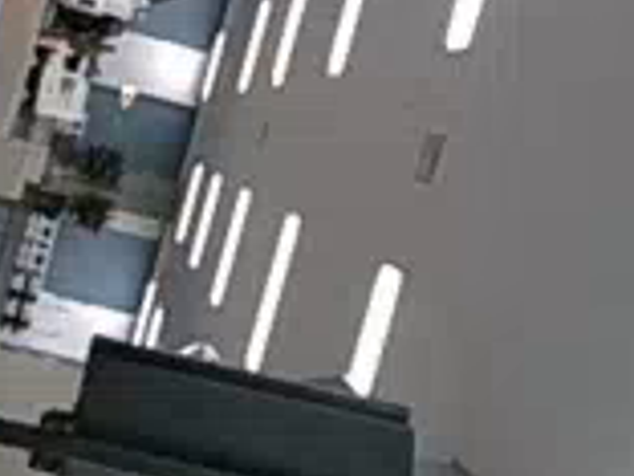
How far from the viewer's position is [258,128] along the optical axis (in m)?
8.658

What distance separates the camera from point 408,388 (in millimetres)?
4071

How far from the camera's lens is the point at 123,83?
11.889 m

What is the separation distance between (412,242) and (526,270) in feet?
3.587

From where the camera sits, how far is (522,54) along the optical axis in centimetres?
380.8

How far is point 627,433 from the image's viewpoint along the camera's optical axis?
104.87 inches

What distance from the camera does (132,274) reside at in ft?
39.929

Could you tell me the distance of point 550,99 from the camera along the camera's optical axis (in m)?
3.480

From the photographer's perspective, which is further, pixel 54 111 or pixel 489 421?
pixel 54 111

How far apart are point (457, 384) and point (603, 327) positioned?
0.916m

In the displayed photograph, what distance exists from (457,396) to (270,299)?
10.116 ft

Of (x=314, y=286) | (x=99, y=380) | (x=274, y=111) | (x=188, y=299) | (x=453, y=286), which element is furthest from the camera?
(x=188, y=299)

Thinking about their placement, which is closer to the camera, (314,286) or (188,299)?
(314,286)

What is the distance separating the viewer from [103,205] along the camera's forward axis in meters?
11.796

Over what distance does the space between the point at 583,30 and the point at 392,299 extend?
5.357 feet

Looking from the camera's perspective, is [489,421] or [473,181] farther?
[473,181]

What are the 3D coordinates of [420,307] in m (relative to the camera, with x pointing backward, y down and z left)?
(-4.175, 0.305, -0.448)

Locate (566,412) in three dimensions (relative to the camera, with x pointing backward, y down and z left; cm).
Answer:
(-295.3, 53.5, -75.4)

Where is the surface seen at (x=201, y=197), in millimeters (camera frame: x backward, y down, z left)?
(-10728, -504, 1435)

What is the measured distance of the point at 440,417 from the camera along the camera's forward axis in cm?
374.1

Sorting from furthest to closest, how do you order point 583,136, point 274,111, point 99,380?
1. point 274,111
2. point 583,136
3. point 99,380

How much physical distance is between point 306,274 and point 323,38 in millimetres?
2145

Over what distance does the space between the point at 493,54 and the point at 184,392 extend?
2729 millimetres
